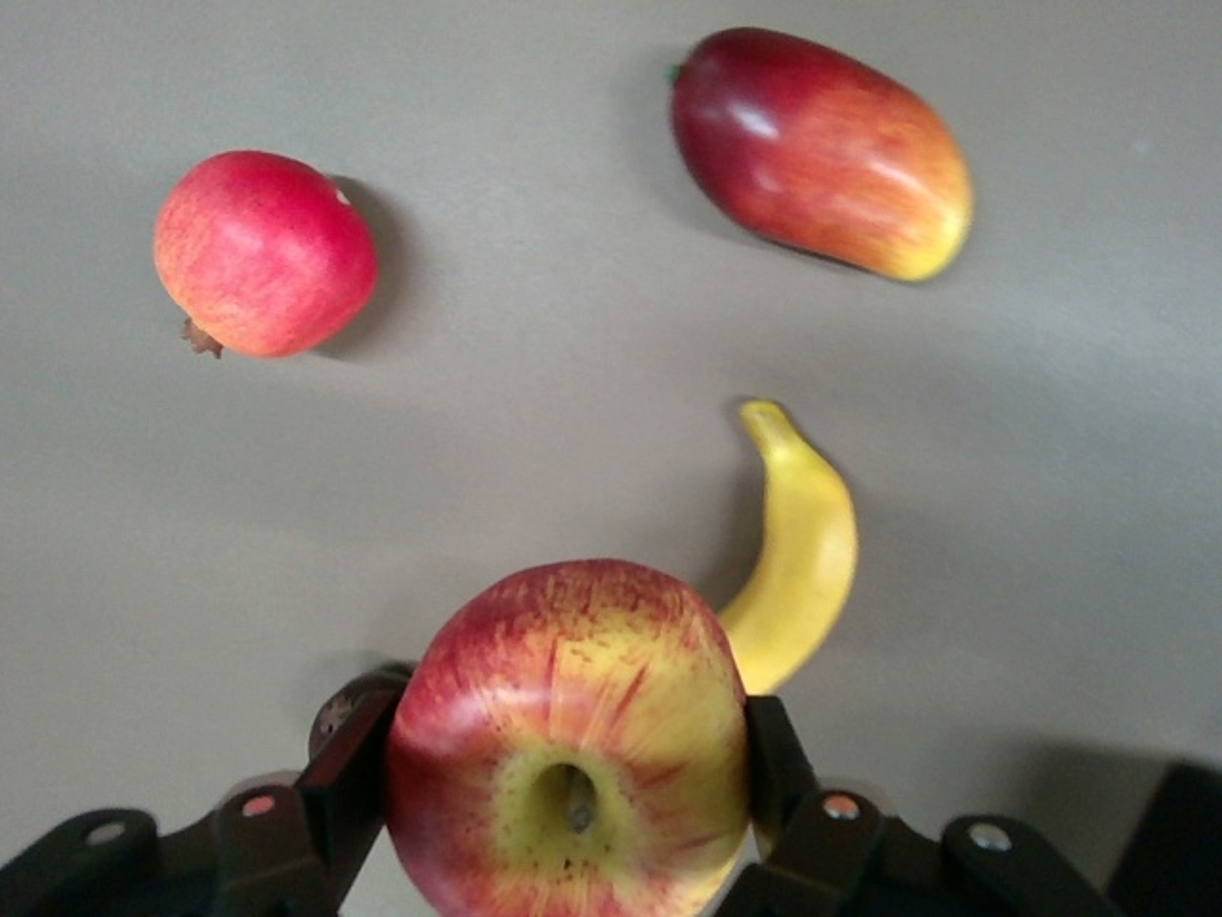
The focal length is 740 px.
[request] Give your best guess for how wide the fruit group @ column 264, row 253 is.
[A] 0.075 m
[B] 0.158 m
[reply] [A]
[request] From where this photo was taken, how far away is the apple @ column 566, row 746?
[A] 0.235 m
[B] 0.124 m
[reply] [B]
